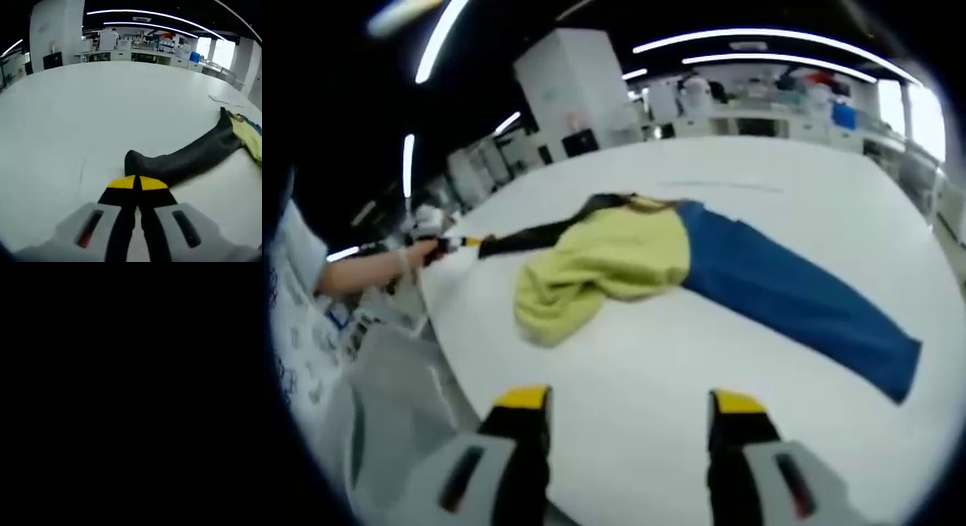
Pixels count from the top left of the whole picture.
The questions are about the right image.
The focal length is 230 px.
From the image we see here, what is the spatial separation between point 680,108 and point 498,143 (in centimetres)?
482.8

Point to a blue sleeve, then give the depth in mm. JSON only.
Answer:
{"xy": [802, 296], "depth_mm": 191}

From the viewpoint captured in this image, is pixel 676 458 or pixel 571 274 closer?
pixel 676 458

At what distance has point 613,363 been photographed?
215 millimetres

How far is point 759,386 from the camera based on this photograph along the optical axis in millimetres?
153

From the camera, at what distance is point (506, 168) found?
4793mm

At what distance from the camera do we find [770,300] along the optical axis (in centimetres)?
20.4

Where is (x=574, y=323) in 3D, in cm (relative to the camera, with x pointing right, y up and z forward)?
(-5.8, -4.9, 26.3)

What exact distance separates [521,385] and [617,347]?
12.0 cm

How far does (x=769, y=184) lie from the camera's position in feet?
1.271

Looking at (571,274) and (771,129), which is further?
(771,129)

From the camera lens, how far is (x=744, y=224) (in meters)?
0.301

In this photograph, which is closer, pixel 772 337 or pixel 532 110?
pixel 772 337

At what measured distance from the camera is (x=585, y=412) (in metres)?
0.183

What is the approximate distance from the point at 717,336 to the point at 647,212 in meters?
0.275

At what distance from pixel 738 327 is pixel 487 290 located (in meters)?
0.430

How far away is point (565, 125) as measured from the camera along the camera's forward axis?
93.94 inches

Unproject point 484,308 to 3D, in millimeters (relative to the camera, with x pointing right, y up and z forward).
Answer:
(-253, -47, 357)
